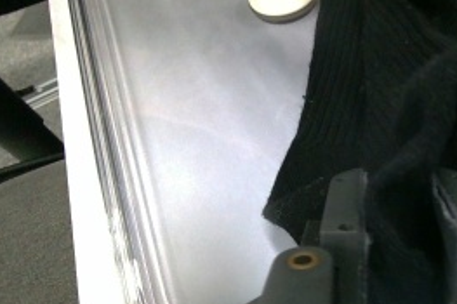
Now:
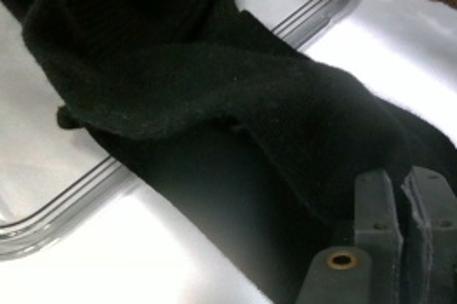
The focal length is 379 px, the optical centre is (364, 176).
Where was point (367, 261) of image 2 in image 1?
on the gripper
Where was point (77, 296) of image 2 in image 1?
out of view
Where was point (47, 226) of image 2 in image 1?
out of view
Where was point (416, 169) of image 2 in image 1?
on the gripper
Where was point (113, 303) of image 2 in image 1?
out of view
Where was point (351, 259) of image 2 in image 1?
on the gripper
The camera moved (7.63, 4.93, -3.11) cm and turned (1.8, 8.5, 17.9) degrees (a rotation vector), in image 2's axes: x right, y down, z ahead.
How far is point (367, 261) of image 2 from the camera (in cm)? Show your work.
Same point in image 1: it moves with the camera, so can't triangulate
Estimated depth ≈ 6.7 cm
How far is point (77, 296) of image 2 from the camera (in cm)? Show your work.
Same point in image 1: out of view, so can't triangulate
Estimated depth ≈ 12.7 cm
